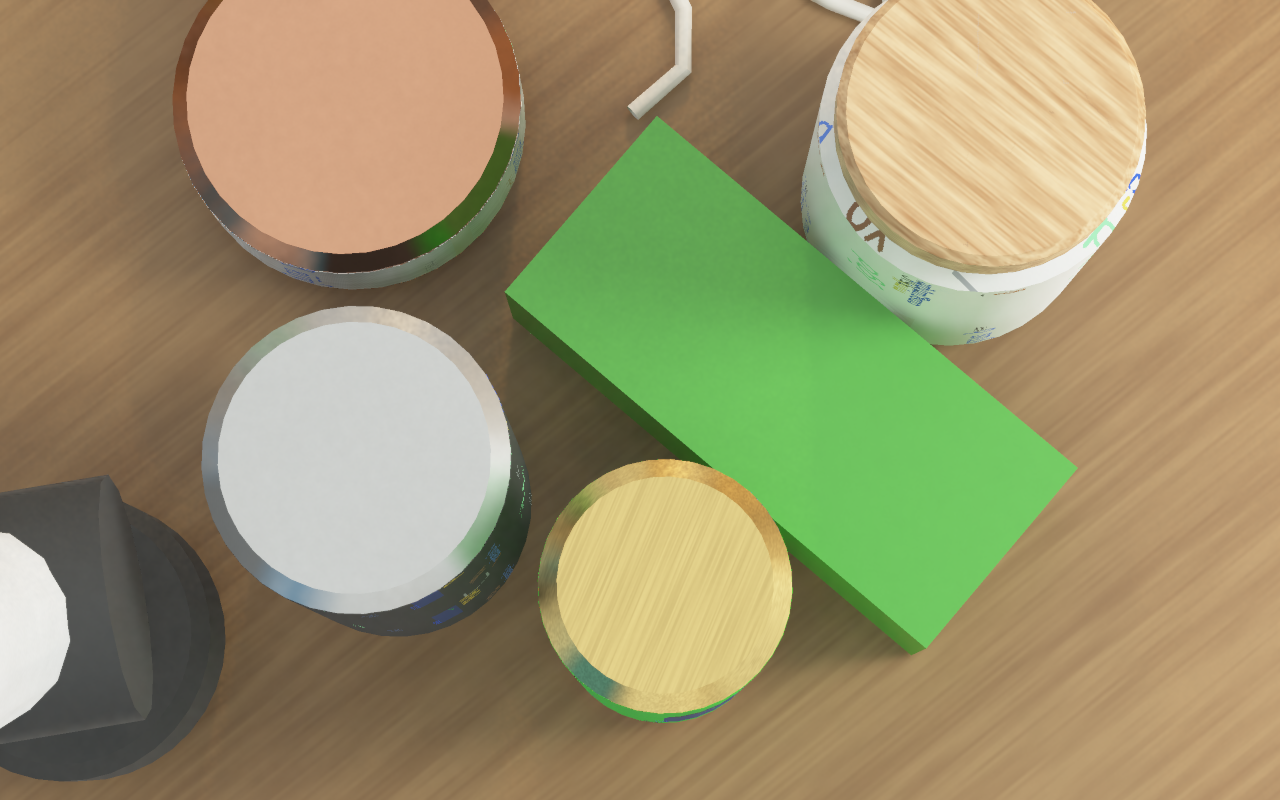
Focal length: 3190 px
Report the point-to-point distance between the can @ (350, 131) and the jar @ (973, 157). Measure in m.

Roughly 0.165m in a straight line.

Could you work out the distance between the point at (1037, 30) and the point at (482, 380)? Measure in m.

Around 0.143m, point to point.

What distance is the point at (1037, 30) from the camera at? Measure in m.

It's about 0.694m away.

